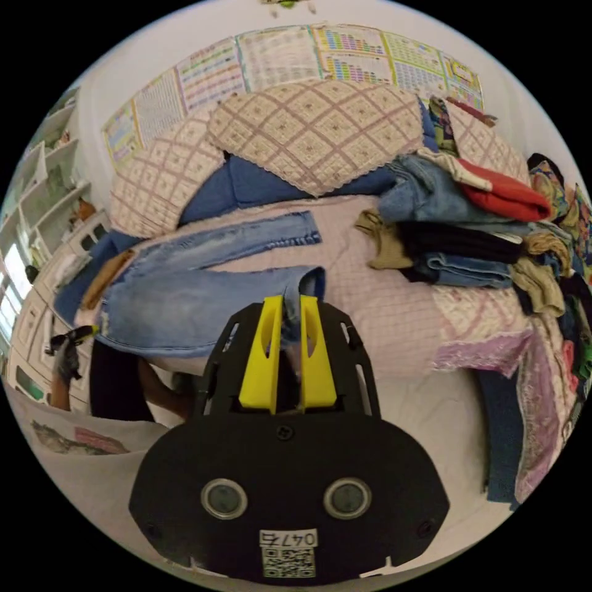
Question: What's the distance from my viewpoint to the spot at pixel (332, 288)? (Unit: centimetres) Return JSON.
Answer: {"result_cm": 31.0}

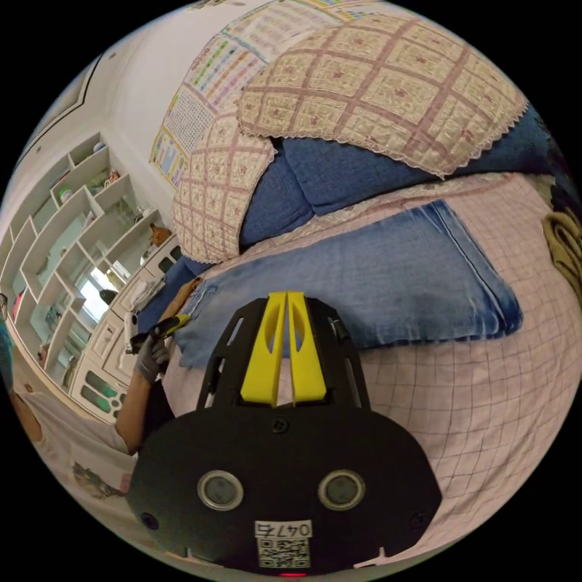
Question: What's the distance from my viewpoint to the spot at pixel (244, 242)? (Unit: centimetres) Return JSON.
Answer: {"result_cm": 60.8}

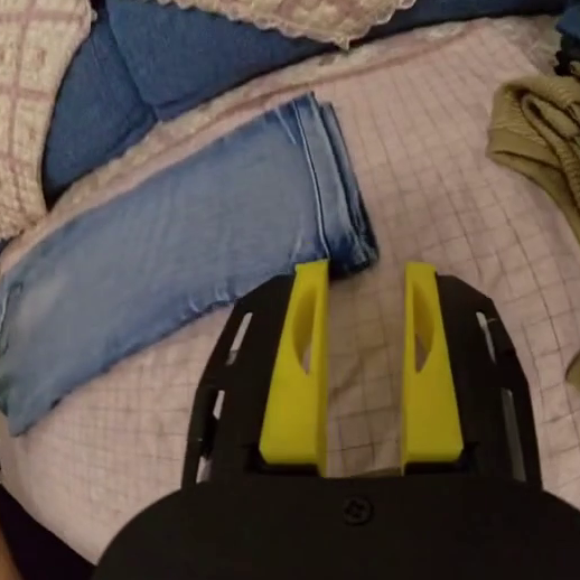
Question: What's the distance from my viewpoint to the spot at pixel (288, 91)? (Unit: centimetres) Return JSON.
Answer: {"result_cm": 30.6}

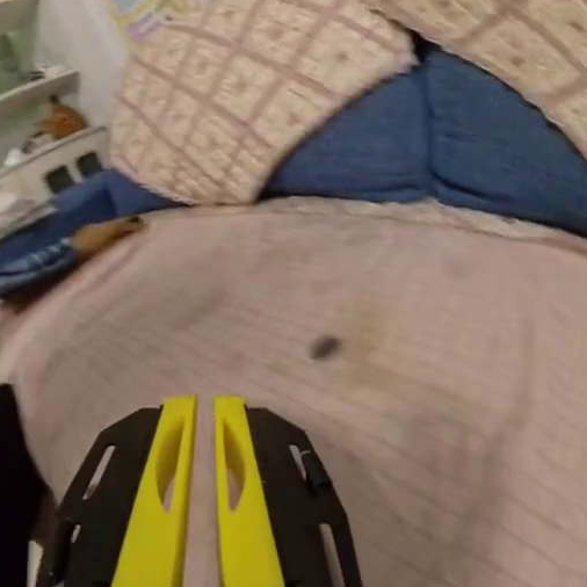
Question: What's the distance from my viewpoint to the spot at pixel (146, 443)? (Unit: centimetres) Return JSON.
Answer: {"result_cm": 7.8}

